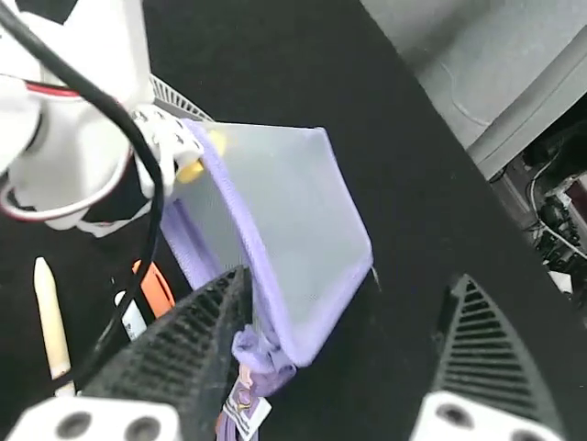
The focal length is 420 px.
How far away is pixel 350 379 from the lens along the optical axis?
1.036ft

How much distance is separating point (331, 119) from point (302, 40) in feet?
0.29

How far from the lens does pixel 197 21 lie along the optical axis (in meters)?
0.38

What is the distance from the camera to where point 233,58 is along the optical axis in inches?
14.92

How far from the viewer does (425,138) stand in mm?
418

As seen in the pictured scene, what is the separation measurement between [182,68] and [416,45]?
0.43 meters

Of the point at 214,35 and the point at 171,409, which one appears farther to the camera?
the point at 214,35

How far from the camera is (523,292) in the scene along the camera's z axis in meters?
0.39

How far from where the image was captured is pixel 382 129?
1.335 feet

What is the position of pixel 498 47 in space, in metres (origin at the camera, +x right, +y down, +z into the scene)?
(0.314, -0.251, 0.624)

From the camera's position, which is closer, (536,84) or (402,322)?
(402,322)

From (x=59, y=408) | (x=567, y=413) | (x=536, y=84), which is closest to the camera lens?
(x=59, y=408)

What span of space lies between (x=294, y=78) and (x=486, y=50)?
398mm

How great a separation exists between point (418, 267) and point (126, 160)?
0.29 meters

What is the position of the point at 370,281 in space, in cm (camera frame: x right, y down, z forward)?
(6.9, 5.6, 35.0)

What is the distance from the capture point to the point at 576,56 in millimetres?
622

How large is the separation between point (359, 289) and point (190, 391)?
27.5 cm

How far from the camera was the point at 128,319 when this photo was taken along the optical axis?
0.906 ft

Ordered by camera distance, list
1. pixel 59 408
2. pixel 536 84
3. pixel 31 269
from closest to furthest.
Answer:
pixel 59 408, pixel 31 269, pixel 536 84

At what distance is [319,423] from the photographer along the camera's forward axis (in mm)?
298

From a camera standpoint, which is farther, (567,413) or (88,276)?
(567,413)

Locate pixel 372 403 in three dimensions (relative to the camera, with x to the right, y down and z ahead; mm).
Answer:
(64, 142, 315)

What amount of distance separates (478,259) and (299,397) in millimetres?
212
